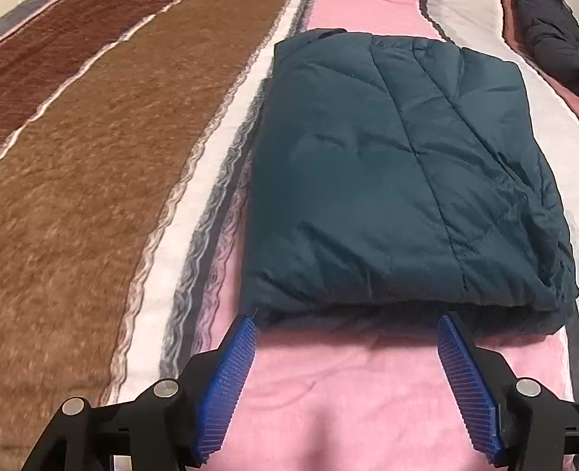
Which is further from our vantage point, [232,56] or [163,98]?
[232,56]

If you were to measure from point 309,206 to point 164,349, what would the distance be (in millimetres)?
140

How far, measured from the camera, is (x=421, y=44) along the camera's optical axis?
262mm

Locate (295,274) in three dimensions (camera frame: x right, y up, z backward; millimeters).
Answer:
(3, -21, -185)

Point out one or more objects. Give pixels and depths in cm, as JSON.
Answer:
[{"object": "striped bedspread", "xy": [72, 184], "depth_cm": 28.8}, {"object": "dark teal padded jacket", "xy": [404, 184], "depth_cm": 19.2}, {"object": "black garment", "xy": [563, 34], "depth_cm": 70.5}]

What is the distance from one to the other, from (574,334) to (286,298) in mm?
306

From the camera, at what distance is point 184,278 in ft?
0.823

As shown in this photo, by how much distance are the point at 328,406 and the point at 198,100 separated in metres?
0.354

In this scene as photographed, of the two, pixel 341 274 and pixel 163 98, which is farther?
pixel 163 98

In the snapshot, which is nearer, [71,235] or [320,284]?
[320,284]

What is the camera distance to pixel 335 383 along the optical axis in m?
0.220

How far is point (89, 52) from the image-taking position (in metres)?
0.459

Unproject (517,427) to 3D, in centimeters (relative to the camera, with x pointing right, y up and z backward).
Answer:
(4.9, -4.4, -5.6)

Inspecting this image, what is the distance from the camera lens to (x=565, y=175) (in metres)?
0.398

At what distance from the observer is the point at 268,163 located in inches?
8.78

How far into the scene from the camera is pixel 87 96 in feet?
1.240

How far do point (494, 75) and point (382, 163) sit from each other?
144 millimetres

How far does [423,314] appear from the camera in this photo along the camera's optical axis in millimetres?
214
